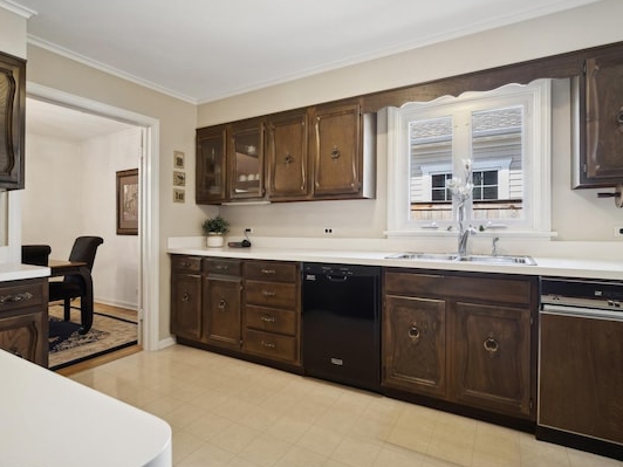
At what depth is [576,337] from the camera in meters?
1.80

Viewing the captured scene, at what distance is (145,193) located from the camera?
346cm

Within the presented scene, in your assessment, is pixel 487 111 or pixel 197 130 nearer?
pixel 487 111

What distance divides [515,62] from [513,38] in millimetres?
181

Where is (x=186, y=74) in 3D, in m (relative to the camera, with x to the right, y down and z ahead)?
(-1.18, -1.51, 3.31)

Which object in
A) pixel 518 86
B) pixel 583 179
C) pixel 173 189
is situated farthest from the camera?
pixel 173 189

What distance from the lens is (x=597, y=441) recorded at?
1.77 meters

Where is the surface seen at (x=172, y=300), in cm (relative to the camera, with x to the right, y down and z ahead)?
(-142, 69, 359)

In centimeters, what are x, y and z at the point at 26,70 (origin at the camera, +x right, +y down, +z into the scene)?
(-201, -115, 251)

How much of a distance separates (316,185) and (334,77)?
98cm

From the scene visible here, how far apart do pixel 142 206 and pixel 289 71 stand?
77.0 inches

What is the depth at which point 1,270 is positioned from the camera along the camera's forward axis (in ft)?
6.85

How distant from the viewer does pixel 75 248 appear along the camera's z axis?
4455 mm

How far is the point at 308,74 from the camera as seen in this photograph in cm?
320

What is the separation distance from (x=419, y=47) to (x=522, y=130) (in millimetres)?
1019

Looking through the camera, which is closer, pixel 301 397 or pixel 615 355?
pixel 615 355

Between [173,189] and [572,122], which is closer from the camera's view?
[572,122]

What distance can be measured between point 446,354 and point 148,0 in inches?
118

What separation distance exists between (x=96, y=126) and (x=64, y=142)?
122 centimetres

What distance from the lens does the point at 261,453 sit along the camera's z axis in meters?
1.87

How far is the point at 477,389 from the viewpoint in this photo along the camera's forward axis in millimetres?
2081

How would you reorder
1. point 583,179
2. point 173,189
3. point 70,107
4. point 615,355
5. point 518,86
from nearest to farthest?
1. point 615,355
2. point 583,179
3. point 518,86
4. point 70,107
5. point 173,189

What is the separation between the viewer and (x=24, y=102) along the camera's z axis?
2337mm
